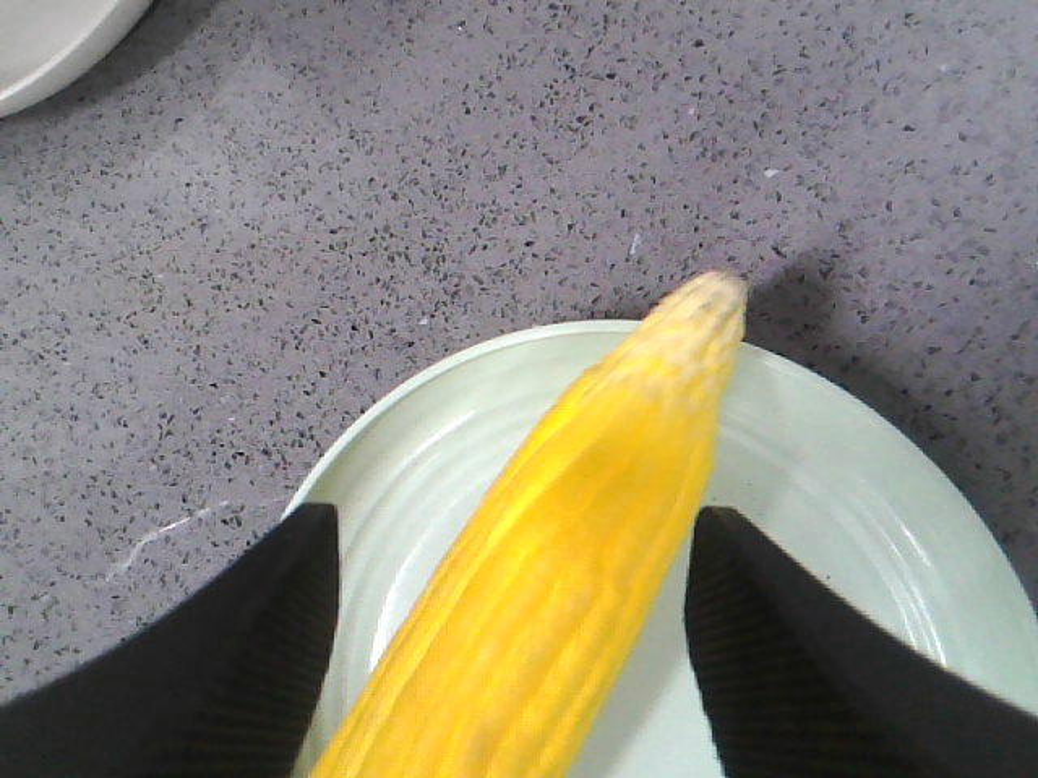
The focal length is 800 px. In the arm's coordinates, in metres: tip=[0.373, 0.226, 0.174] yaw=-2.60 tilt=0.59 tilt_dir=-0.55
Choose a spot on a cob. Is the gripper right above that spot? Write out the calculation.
Cob: at (492, 681)
Going straight down, the gripper lands at: (579, 545)
Gap right in the picture ≈ -0.017 m
Gap up in the picture ≈ -0.026 m
Picture right, in the arm's axes = (cos(yaw), sin(yaw)) = (cos(-2.60), sin(-2.60)) = (-0.857, -0.516)
Picture up, in the arm's axes = (-sin(yaw), cos(yaw)) = (0.516, -0.857)
Move = gap right × picture right + gap up × picture up = -0.017 × (-0.857, -0.516) + (-0.026) × (0.516, -0.857) = (0.001, 0.031) m
New position = tip + move = (0.373, 0.226) + (0.001, 0.031) = (0.374, 0.257) m
Distance to move = √(0.001² + 0.031²) = 0.031 m
Lined up (within 0.02 m)? 0.031 ≥ 0.02, so no
